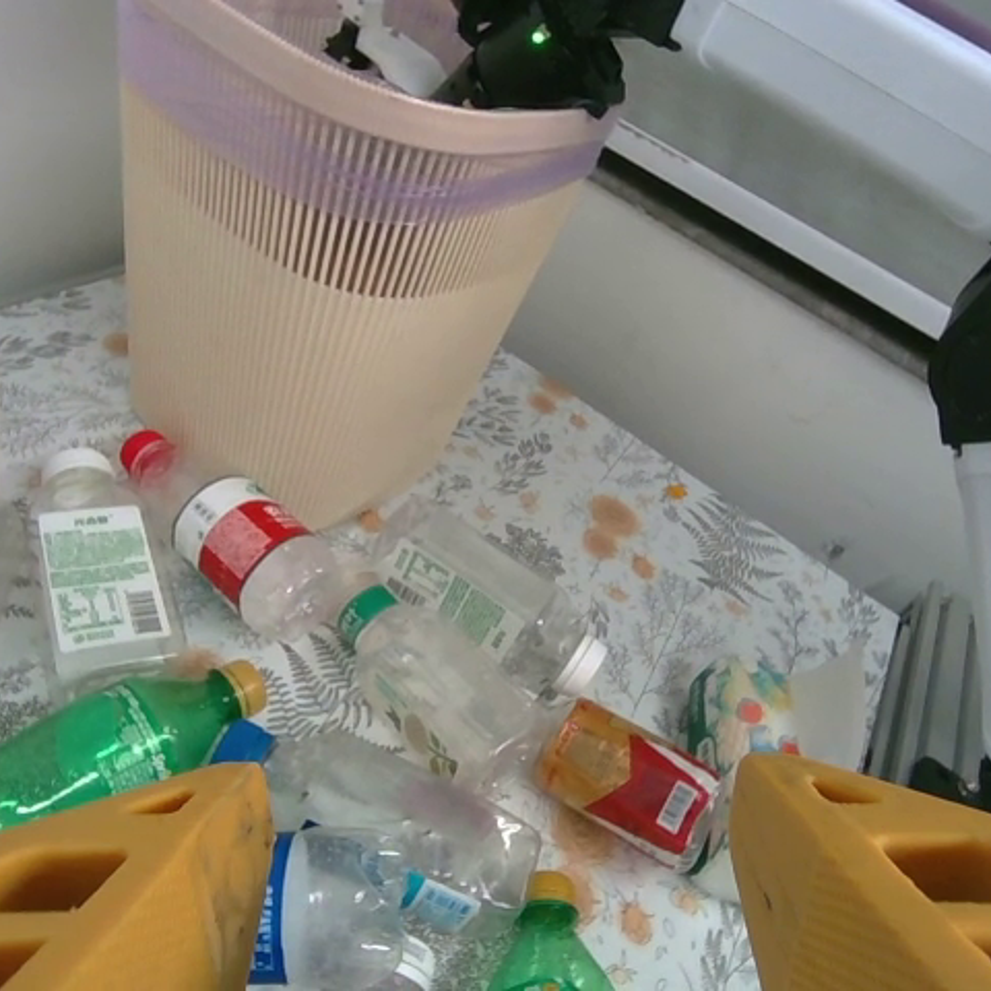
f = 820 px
<question>Suppose the green plastic bottle at (143, 731) and a cup placed at the exact middle of the image trade positions. Which way does the cup travel, right or left?
[A] left [B] right</question>
<answer>[A] left</answer>
<question>If a hand at the photo's centre reaches for the blue cap at (242, 742), does it go right or left?
[A] left [B] right</question>
<answer>[A] left</answer>
<question>If this photo were flipped horizontally, which side would the green plastic bottle at (143, 731) be on, right or left?
[A] left [B] right</question>
<answer>[B] right</answer>
